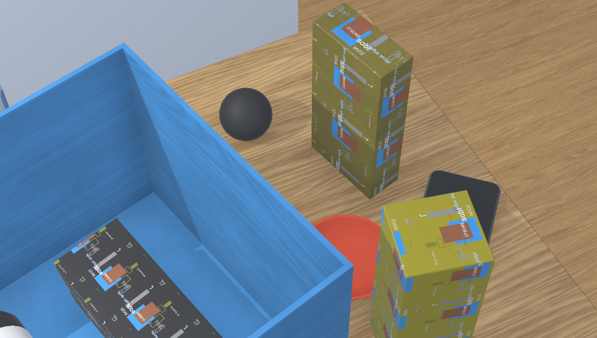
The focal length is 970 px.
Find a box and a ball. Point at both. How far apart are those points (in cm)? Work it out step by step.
Box: pixel (358, 98), depth ~ 91.8 cm
Ball: pixel (246, 114), depth ~ 102.1 cm
Gap in the image plane ~ 11.3 cm
Depth gap = 102.1 - 91.8 = 10.3 cm
Total distance = sqrt(gap in the image plane**2 + depth gap**2) = sqrt(11.3**2 + 10.3**2) = 15.3 cm
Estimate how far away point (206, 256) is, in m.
0.97
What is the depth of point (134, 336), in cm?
83.1
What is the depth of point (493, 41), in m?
2.26
